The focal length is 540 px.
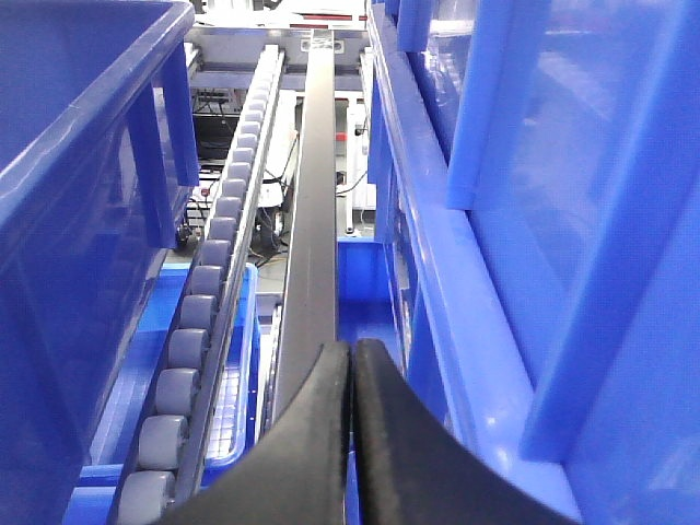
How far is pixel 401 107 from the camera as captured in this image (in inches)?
11.49

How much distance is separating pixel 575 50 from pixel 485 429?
0.082 meters

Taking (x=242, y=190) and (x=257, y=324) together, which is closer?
(x=242, y=190)

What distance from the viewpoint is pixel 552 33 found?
127mm

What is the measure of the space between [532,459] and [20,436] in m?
0.205

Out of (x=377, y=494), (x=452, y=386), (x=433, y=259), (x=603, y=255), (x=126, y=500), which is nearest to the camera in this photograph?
(x=377, y=494)

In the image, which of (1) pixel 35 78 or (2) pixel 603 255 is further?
(1) pixel 35 78

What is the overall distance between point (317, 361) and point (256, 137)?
15.09 inches

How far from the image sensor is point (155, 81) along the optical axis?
0.389m

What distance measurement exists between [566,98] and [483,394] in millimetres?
68

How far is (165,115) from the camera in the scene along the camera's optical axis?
0.432m

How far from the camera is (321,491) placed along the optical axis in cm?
6.4

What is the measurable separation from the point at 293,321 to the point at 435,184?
18.1 centimetres

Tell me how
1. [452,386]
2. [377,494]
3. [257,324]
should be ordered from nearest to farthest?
[377,494] → [452,386] → [257,324]

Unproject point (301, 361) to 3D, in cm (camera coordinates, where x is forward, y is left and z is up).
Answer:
(33.4, 3.0, -7.2)

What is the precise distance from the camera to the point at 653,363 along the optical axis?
0.086 metres

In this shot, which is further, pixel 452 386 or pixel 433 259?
pixel 433 259

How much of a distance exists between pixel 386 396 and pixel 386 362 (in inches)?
0.52

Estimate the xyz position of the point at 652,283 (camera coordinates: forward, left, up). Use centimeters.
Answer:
(8.5, -4.7, -0.6)

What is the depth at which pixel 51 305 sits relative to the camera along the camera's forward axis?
0.780 feet

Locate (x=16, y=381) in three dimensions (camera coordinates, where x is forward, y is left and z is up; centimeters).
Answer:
(21.2, 13.0, -5.3)

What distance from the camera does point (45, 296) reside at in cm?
23.1

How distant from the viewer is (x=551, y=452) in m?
0.105
